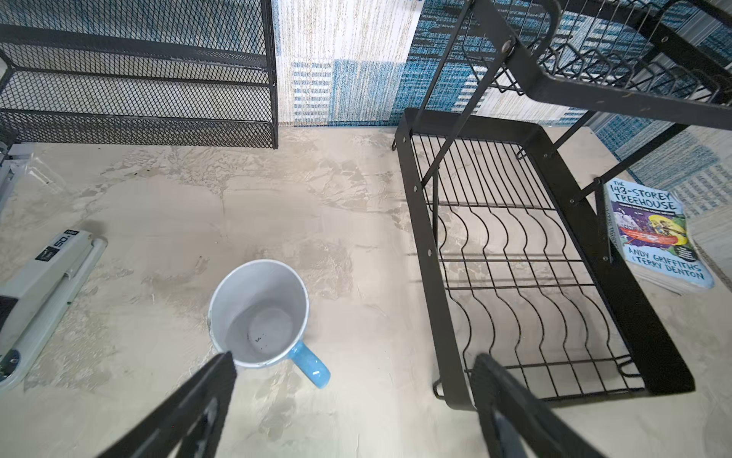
Input: Not the pixel distance, the real one: how far is the point at (318, 434) from the point at (91, 245)?
1) 0.469 m
2) 0.228 m
3) 0.327 m
Output: 3)
Input: Could you estimate how far the point at (386, 237) is from the camera?
1) 0.849 m
2) 0.176 m
3) 0.386 m
Output: 3)
Input: Say the depth of the point at (307, 153).
1) 0.239 m
2) 0.443 m
3) 0.129 m
Output: 2)
Input: What's the straight distance from the point at (236, 283) over to the point at (307, 153)?
1) 0.268 m
2) 1.172 m
3) 0.560 m
Output: 1)
Input: If I drew a straight line from the point at (386, 237) to the point at (549, 157), how long would it be?
1) 0.356 m
2) 0.188 m
3) 0.671 m
4) 0.100 m
Output: 1)
Input: Which is closer to the camera if you compare the point at (549, 157) and the point at (236, 283)?
1) the point at (549, 157)
2) the point at (236, 283)
Output: 2)
Input: Depth to the point at (265, 339), please.
1) 0.294 m
2) 0.206 m
Output: 1)
Input: depth of the point at (318, 434)
1) 0.122 m
2) 0.261 m
3) 0.558 m
4) 1.191 m
Output: 2)
